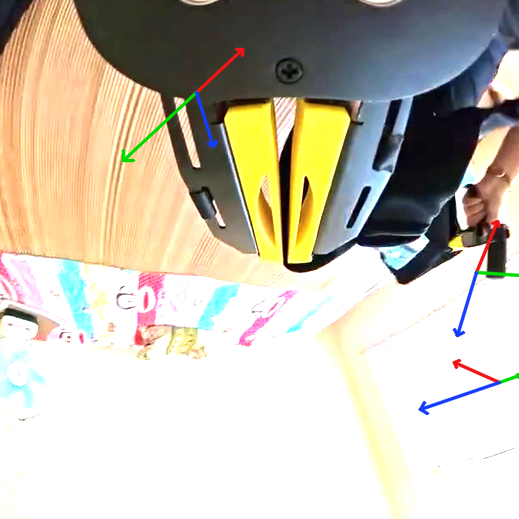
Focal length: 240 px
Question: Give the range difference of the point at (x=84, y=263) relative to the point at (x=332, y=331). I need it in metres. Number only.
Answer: -1.50

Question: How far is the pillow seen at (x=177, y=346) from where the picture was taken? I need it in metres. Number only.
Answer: 1.30

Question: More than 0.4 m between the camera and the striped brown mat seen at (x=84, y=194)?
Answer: yes

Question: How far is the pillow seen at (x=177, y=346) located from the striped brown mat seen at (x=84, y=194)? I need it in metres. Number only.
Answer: 1.00

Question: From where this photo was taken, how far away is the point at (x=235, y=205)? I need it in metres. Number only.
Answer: 0.09

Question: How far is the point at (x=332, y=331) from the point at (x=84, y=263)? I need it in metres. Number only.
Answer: 2.15

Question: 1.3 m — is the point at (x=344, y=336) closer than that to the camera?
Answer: no

